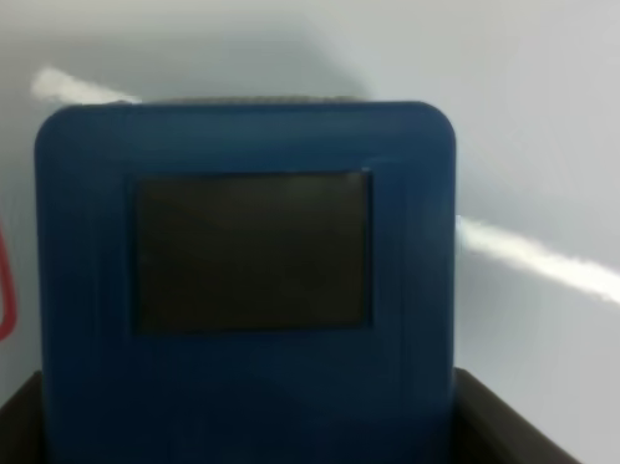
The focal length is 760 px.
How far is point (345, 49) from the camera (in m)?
0.148
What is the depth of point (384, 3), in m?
0.149
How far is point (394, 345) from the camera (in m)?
0.097
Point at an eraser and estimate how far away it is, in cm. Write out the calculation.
Location: (245, 331)
Endpoints: (42, 325), (452, 325)
Size in pixels = 452 - 42 = 410 px
Actual size ≈ 5.2 cm
Distance = focal length × actual size / size in pixels = 760 × 5.2 / 410 = 9.6 cm
